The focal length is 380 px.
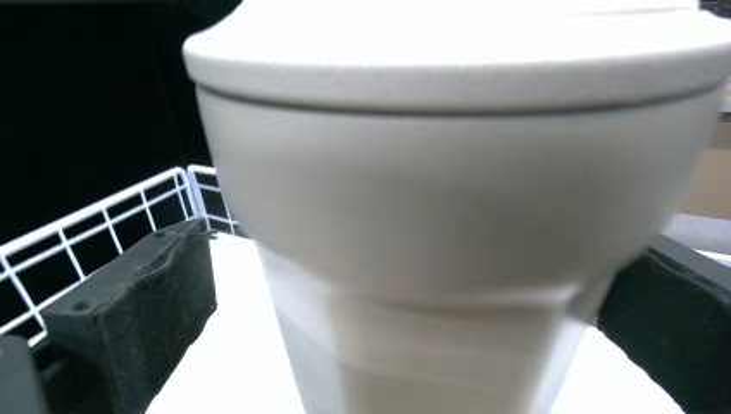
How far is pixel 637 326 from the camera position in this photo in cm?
7.3

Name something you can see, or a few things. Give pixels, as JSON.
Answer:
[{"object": "cup", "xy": [449, 214]}]
